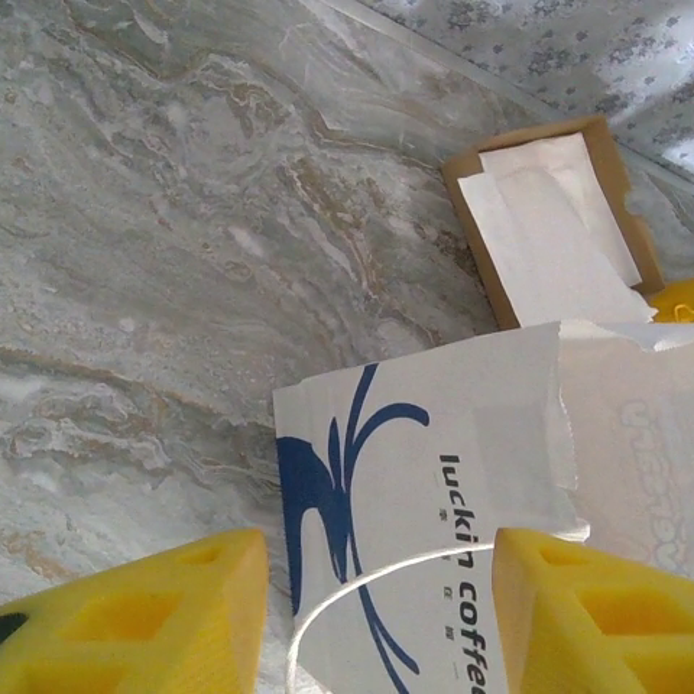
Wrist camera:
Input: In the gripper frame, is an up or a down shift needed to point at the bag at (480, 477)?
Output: Down
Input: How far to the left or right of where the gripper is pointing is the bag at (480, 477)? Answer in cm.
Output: Right by 4.2 centimeters
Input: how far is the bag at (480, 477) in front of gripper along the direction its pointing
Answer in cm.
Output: Approx. 12.0 centimeters
